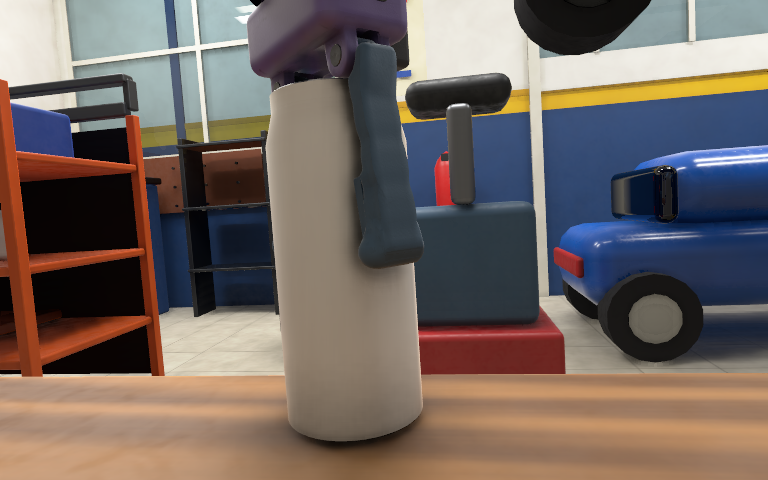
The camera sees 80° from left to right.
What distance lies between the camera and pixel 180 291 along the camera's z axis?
5.099 meters

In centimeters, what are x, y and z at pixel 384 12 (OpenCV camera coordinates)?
(0.0, -9.9, 20.1)

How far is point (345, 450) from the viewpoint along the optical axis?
20.9 centimetres

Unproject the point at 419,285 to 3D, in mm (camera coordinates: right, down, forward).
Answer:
(144, 185, 1873)

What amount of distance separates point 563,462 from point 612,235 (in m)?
2.821

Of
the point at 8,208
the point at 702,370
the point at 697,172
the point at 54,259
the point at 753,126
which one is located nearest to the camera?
the point at 8,208

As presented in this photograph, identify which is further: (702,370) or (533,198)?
(533,198)

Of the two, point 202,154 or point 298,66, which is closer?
point 298,66

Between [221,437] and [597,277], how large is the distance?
282.0cm

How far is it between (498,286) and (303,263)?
1.695 m

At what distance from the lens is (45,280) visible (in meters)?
2.130

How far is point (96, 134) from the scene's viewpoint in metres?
2.030

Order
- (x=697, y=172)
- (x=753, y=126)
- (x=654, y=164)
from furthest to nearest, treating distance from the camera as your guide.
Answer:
(x=753, y=126), (x=654, y=164), (x=697, y=172)

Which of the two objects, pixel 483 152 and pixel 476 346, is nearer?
pixel 476 346

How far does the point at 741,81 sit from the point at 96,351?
525.6cm

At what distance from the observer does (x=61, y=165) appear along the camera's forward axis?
5.329 ft

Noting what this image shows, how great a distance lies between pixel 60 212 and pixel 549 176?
3852mm

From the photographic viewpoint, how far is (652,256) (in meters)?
2.611

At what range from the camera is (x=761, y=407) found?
22.4 centimetres

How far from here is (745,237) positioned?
2.552 metres

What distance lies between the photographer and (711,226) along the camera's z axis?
2643mm

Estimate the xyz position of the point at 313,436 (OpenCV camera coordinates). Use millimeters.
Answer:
(-33, 93, 218)

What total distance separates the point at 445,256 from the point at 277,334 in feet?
7.420
